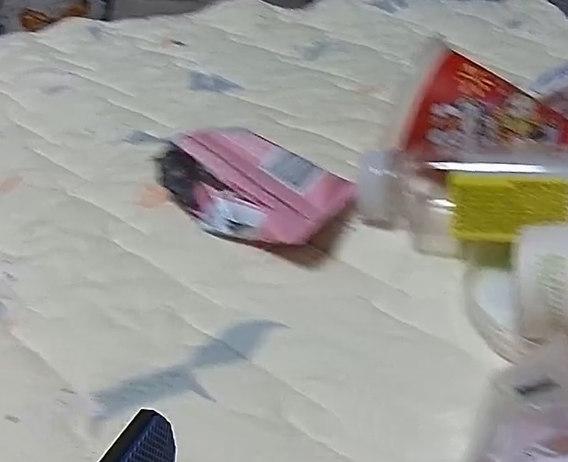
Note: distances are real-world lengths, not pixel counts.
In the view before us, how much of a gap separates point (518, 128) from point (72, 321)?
26.3 centimetres

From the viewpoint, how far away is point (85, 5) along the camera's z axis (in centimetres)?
146.1

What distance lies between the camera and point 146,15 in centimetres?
148.6

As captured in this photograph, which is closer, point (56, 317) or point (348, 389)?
point (348, 389)

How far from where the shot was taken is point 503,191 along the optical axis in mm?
246

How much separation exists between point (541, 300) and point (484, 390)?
4.9 cm

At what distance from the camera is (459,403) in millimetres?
218

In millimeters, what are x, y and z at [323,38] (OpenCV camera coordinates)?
(35, -197, 536)

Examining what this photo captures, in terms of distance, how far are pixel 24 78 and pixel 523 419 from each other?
0.530 meters

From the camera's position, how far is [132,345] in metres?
0.248

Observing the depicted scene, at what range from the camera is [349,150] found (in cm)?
37.0

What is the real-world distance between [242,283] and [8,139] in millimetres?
268

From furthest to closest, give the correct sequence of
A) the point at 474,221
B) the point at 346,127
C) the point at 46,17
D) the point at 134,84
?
1. the point at 46,17
2. the point at 134,84
3. the point at 346,127
4. the point at 474,221

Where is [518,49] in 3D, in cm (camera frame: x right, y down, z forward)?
(24.0, -19.7, 51.7)

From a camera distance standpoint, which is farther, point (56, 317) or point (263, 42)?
point (263, 42)

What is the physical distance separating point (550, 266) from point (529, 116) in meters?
0.121

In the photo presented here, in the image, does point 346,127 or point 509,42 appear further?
point 509,42

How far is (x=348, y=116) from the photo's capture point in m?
0.409

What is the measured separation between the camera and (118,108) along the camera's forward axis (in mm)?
430

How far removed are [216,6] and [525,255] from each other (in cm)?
51.0

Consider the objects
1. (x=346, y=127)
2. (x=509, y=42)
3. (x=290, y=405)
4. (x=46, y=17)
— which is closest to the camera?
(x=290, y=405)

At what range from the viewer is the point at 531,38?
53.2cm

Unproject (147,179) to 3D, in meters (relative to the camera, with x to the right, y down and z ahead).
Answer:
(-0.090, -0.034, 0.350)
